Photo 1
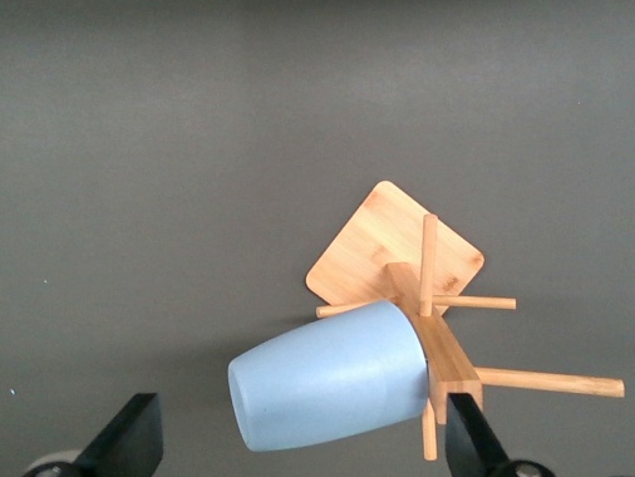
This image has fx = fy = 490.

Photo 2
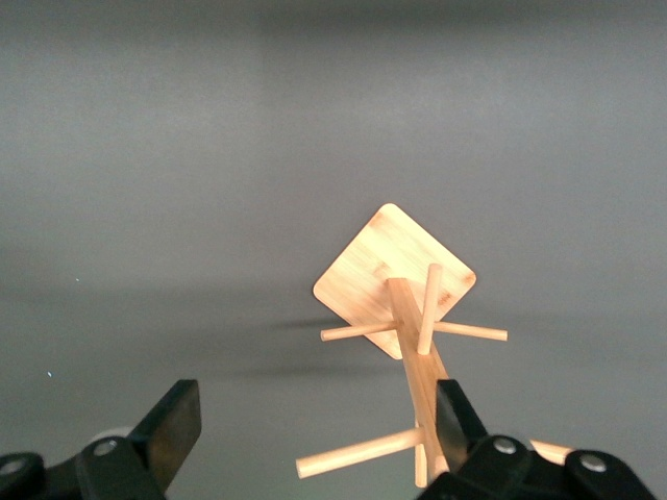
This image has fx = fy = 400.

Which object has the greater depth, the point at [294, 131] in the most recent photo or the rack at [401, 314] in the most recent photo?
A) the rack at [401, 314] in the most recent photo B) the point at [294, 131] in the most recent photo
B
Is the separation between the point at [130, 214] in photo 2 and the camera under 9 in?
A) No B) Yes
A
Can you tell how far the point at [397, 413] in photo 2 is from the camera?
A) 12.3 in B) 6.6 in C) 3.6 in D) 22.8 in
D
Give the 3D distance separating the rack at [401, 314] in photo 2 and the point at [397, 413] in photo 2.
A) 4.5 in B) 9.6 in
B
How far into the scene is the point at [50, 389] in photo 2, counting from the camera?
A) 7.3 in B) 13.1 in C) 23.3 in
C
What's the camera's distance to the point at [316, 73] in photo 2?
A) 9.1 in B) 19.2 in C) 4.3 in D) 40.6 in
B
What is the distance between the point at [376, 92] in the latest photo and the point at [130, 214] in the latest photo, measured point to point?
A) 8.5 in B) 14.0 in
B
